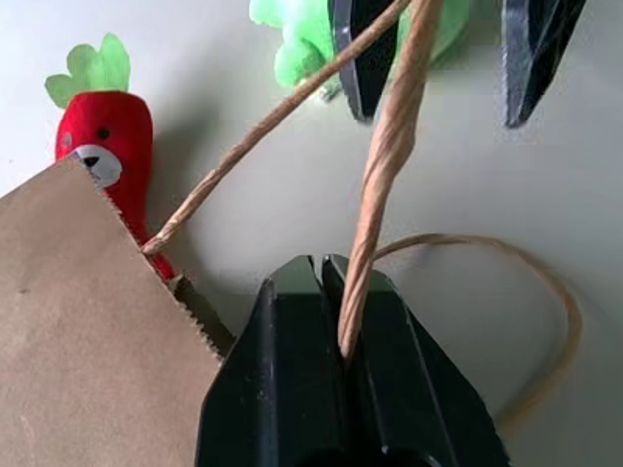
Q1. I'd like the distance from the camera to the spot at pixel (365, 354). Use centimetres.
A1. It's 6.9 centimetres away.

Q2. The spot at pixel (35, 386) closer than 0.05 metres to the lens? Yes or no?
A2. No.

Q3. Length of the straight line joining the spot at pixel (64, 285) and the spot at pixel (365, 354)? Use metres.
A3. I'd say 0.089 metres.

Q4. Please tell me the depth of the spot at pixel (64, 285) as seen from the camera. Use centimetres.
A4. I'd estimate 13.4 centimetres.

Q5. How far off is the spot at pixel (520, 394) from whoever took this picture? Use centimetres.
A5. Around 18.9 centimetres.

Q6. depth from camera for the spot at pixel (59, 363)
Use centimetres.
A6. 12.0 centimetres or so.

